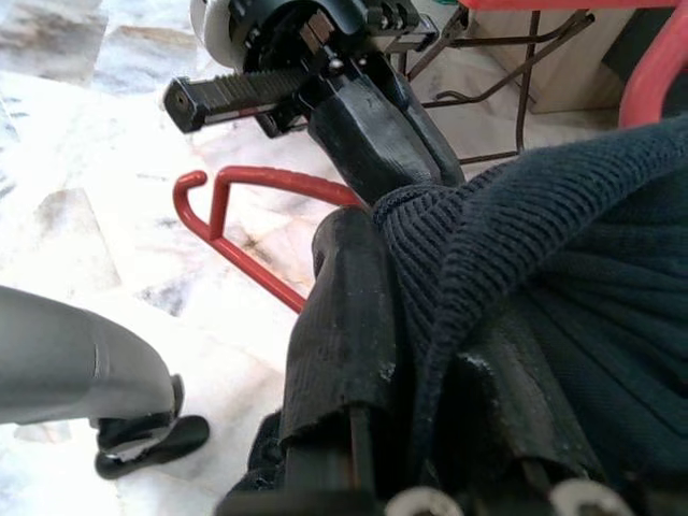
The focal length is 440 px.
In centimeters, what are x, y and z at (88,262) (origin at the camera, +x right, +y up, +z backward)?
(-52.3, -1.8, -87.3)

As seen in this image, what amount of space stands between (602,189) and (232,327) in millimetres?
868

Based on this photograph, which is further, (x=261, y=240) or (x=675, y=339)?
(x=261, y=240)

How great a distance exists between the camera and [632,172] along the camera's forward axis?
0.065 m

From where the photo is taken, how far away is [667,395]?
3.27 inches

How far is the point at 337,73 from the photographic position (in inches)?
5.65

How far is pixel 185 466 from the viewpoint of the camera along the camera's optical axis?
0.723 meters

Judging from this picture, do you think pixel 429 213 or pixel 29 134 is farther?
pixel 29 134

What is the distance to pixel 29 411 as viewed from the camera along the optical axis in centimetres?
30.7

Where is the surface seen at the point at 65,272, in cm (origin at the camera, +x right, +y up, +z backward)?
(-55.4, -3.7, -84.8)

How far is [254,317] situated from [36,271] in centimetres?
43.0

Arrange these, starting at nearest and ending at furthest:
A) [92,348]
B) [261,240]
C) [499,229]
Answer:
[499,229] → [92,348] → [261,240]

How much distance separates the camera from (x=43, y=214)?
0.911 meters

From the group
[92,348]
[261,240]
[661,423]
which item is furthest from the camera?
[261,240]

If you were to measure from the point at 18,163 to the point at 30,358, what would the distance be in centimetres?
89.8

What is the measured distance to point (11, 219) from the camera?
34.89 inches

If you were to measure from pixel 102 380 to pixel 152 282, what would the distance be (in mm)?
569

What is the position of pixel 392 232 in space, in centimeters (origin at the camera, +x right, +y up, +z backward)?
(0.8, 0.4, -7.6)

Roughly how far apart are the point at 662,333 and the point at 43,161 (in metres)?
1.196

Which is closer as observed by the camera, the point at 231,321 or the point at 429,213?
the point at 429,213

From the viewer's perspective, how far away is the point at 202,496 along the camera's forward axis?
703 millimetres

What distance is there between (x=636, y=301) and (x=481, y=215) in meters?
0.046

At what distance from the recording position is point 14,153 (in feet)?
3.215
